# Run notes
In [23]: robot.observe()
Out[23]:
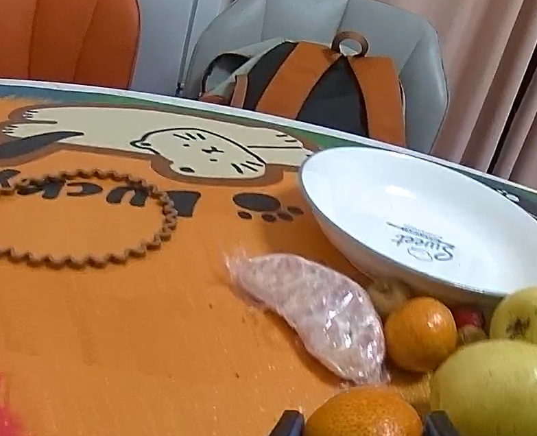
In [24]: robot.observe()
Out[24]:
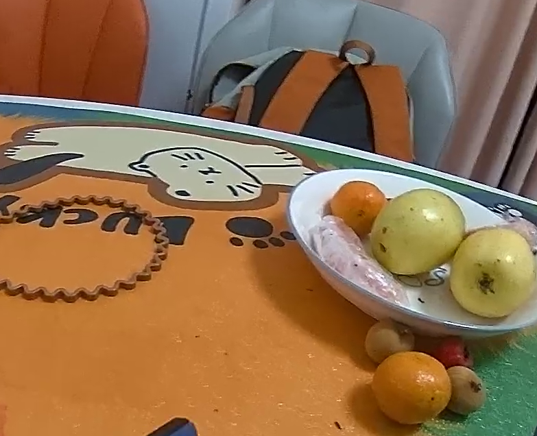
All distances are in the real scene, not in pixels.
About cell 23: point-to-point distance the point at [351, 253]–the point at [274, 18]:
29 inches
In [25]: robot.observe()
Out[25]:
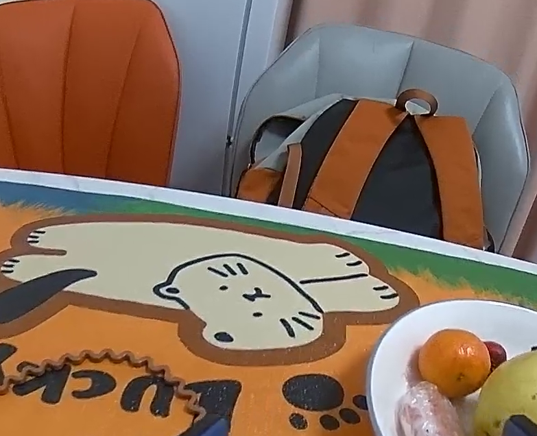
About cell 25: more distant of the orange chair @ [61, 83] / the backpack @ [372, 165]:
the orange chair
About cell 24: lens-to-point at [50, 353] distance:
10 inches
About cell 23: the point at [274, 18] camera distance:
36 inches
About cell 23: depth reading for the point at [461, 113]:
64 inches
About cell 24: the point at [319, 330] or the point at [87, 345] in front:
the point at [87, 345]
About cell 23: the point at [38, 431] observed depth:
7 inches
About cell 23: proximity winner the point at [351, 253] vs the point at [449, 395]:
the point at [449, 395]
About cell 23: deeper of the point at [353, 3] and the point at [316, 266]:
the point at [353, 3]
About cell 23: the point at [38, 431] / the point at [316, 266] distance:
7 inches
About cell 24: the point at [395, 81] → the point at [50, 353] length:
29 inches
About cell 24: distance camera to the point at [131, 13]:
39 inches
